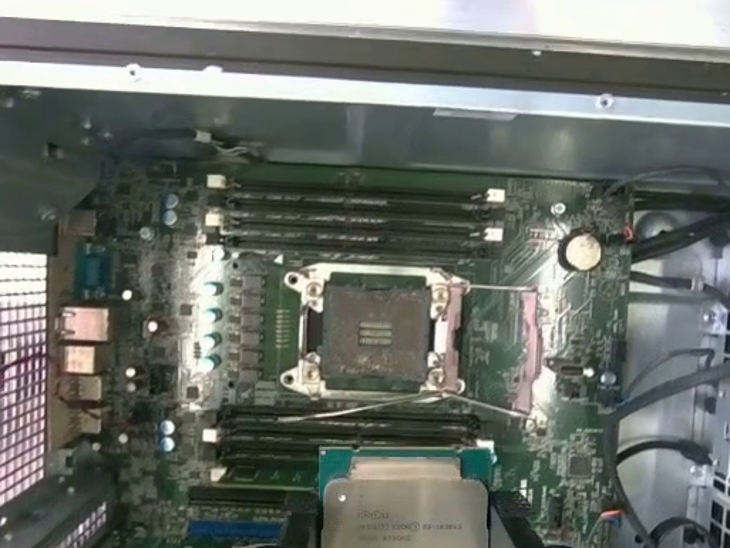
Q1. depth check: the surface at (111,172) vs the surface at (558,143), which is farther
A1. surface at (111,172)

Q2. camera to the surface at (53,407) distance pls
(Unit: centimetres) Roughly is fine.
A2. 28

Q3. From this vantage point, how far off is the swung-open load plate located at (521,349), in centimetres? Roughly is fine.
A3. 32

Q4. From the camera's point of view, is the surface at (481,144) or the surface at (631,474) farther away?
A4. surface at (631,474)

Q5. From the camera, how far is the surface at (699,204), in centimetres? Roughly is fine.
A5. 34

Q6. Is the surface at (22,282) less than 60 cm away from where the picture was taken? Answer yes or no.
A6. yes

